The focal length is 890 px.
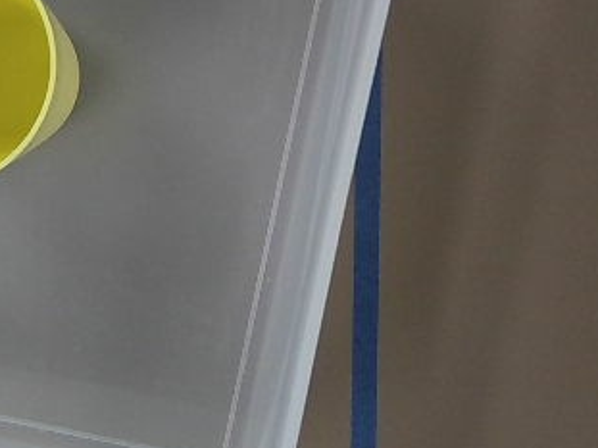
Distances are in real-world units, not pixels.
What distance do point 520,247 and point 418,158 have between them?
0.052 m

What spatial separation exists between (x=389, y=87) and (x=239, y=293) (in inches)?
3.90

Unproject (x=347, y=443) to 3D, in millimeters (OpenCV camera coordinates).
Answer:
(19, 86, 360)

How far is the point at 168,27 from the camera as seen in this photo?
0.340 meters

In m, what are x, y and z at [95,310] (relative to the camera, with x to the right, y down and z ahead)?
(-0.080, 0.034, 0.351)

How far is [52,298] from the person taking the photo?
0.350 metres

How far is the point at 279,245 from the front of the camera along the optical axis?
35.0cm

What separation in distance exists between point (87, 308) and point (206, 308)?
47 millimetres

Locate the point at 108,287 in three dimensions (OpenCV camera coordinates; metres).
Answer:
(-0.075, 0.025, 0.350)

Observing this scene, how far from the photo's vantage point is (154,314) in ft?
1.153

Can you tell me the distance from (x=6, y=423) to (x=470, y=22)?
240 mm

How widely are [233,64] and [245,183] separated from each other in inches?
1.83

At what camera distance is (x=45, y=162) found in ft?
1.130

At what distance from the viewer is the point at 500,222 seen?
35.2 cm

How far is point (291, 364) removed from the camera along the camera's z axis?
0.274m

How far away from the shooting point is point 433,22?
0.344 metres

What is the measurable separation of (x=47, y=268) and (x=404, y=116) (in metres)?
0.152

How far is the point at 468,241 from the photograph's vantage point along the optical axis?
353 millimetres
